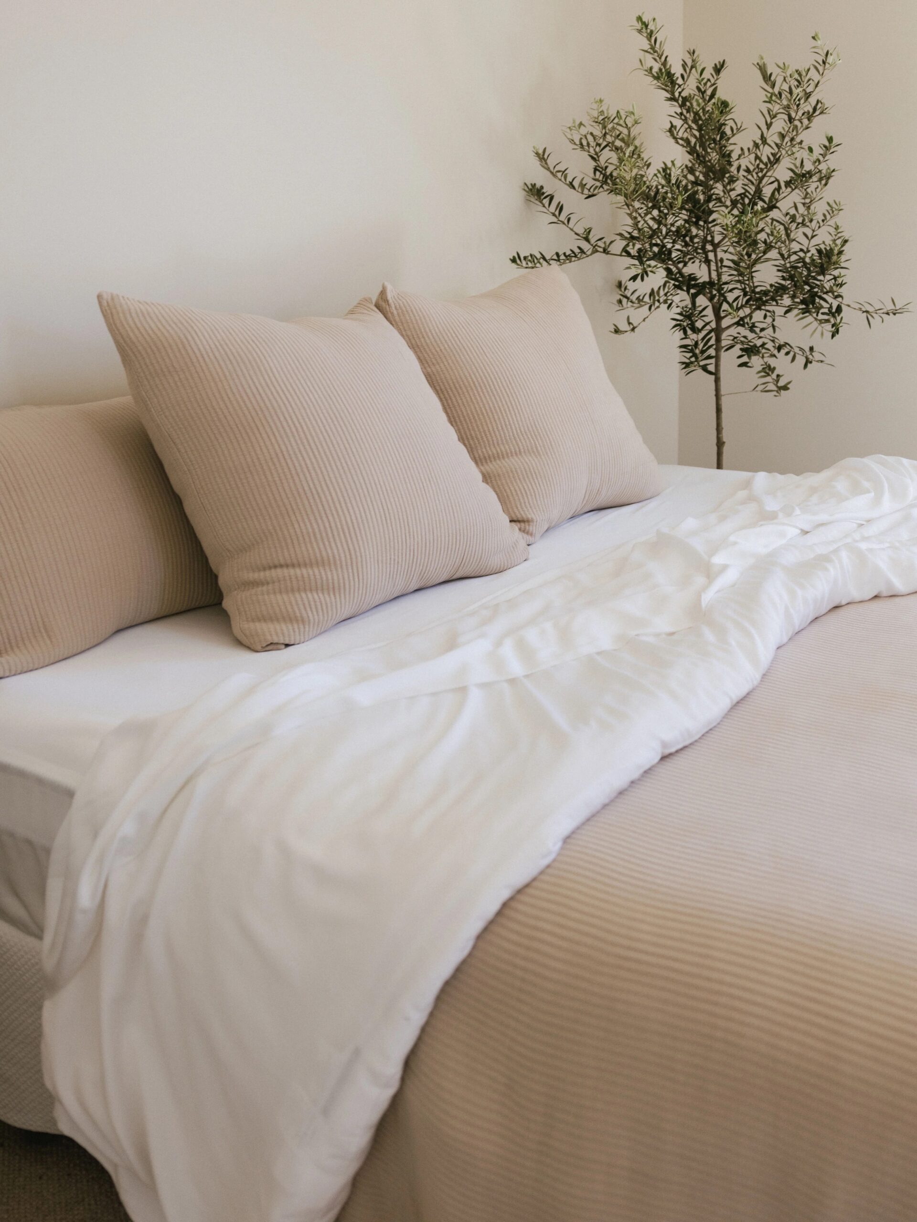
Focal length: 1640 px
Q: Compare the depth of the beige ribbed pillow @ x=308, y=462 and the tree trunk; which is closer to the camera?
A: the beige ribbed pillow
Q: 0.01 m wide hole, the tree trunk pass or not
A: no
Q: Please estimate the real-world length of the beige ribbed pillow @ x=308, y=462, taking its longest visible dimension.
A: approx. 0.75 m
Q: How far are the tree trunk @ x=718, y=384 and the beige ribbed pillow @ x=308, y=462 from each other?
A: approx. 1.72 m
